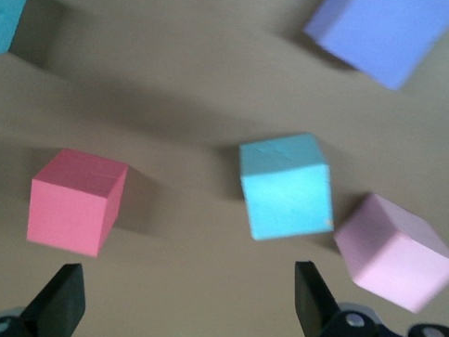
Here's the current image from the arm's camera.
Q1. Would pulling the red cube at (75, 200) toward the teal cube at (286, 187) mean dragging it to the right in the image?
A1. Yes.

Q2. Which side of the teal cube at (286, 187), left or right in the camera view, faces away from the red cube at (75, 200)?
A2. Right.

